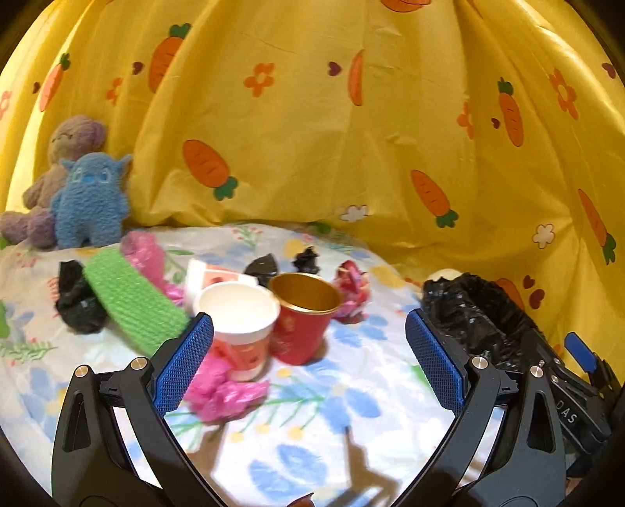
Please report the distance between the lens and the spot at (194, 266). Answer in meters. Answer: 0.238 m
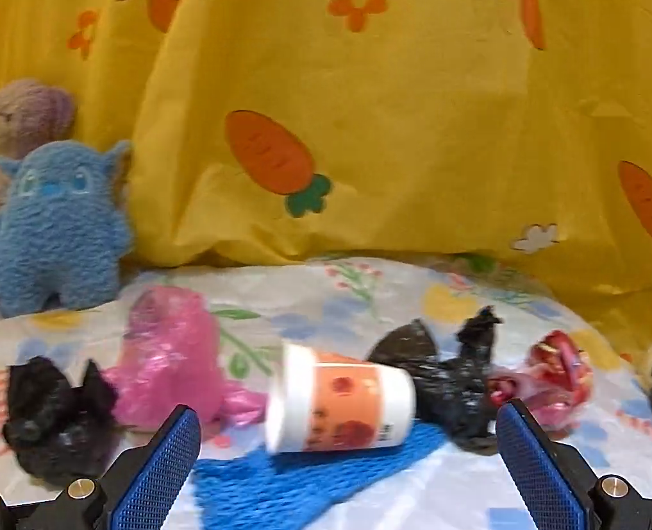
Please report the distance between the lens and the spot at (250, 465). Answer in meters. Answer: 0.212 m
